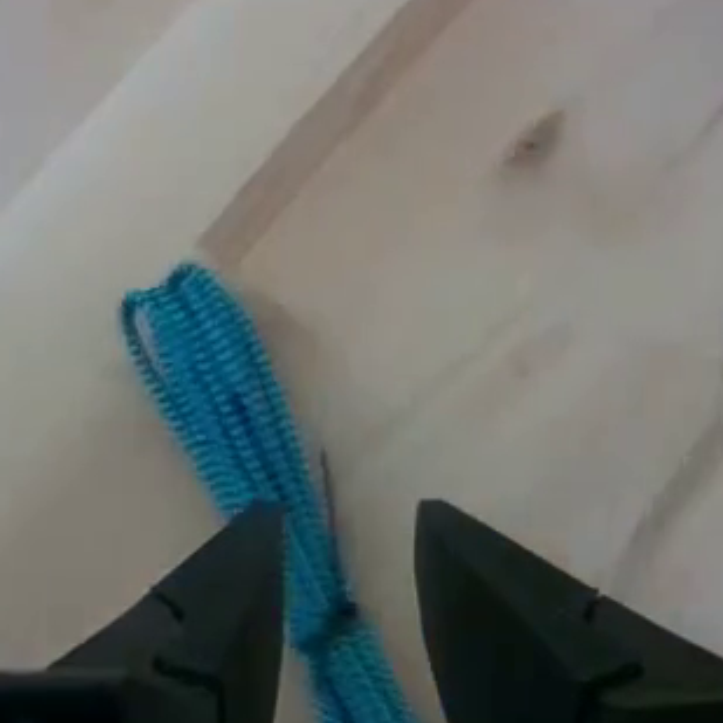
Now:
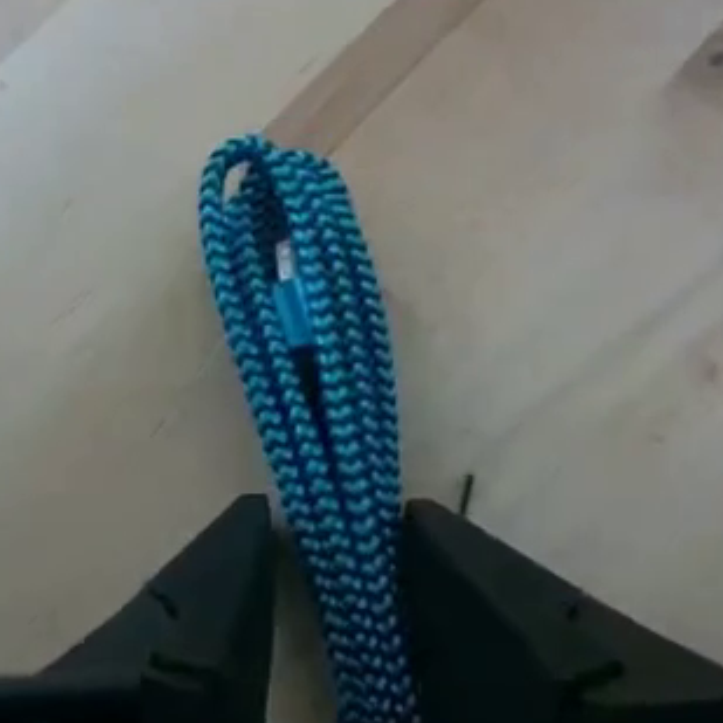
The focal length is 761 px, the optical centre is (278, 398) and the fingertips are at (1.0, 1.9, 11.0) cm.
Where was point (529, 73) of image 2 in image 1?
[399, 164]
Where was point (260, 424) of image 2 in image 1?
[197, 453]
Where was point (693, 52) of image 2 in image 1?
[512, 142]
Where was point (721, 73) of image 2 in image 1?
[533, 157]
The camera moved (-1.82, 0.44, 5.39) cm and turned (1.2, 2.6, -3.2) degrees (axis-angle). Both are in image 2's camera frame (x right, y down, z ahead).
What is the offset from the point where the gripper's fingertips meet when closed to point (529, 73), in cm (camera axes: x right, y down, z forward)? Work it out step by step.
Match in image 1: (399, 164)
Lens distortion: small
Without the rotation = (399, 164) rotated by (-1.2, -2.6, 3.2) degrees = (375, 189)
Parallax in x = 375 - 529 = -154 px
Pixels from centre = 375 - 278 = 97 px
Depth = (focal length · move right - pixels from centre · move ahead) / parallax = (761 · (-1.82) - 97 · 5.39) / (-154) = (-1385.02 - 522.83) / (-154) = -1907.85 / (-154) = 12.4 cm
Right of the camera = (x - centre x) · depth / focal length = (529 - 278) · 12.4 / 761 = 4.1 cm
Down from the camera = (y - centre y) · depth / focal length = (73 - 398) · 12.4 / 761 = -5.3 cm
From the fingertips = (right, down, depth) - fingertips = (4.1, -5.3, 12.4) - (1.0, 1.9, 11.0) = (3.1, -7.2, 1.4) cm
Would the fingertips close on that exact spot? no
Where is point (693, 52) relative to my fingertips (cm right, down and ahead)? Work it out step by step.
Match in image 1: (512, 142)
Lens distortion: small
Without the rotation = (512, 142) rotated by (-1.2, -2.6, 3.2) degrees = (486, 175)
Parallax in x = 486 - 693 = -207 px
Pixels from centre = 486 - 278 = 208 px
Depth = (focal length · move right - pixels from centre · move ahead) / parallax = (761 · (-1.82) - 208 · 5.39) / (-207) = (-1385.02 - 1121.12) / (-207) = -2506.14 / (-207) = 12.1 cm
Right of the camera = (x - centre x) · depth / focal length = (693 - 278) · 12.1 / 761 = 6.6 cm
Down from the camera = (y - centre y) · depth / focal length = (52 - 398) · 12.1 / 761 = -5.5 cm
From the fingertips = (right, down, depth) - fingertips = (6.6, -5.5, 12.1) - (1.0, 1.9, 11.0) = (5.6, -7.4, 1.1) cm
Would the fingertips close on that exact spot? no
